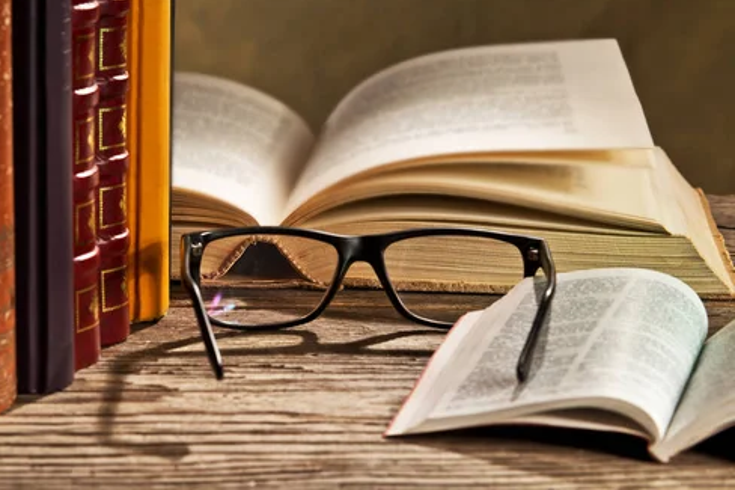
Prompt: Please estimate the real-world length of the eyeglasses at pixel (324, 263), taking its longest visible dimension. Tell me briefly.
Response: Looks like 5.6 inches.

Prompt: Please compute the straight-line distance between the eyeglasses at pixel (324, 263) and the black eyeglass frame at pixel (375, 260). Tell me briefly.
Response: Straight line: 1.5 inches.

Prompt: How long is the black eyeglass frame at pixel (375, 260), as best you can tell? Tell me briefly.
Response: close to 5.4 inches

